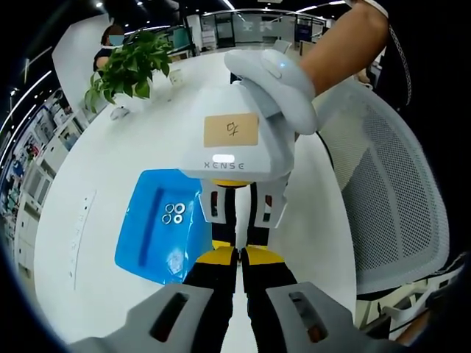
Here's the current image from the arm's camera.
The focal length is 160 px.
1. how long is the thing, the tan sticker
No need to be exact. Write numbers in words.
one inch
2. what is distance between the tan sticker at (231, 129) and the blue container at (157, 251)
No need to be exact. Write numbers in words.
nine inches
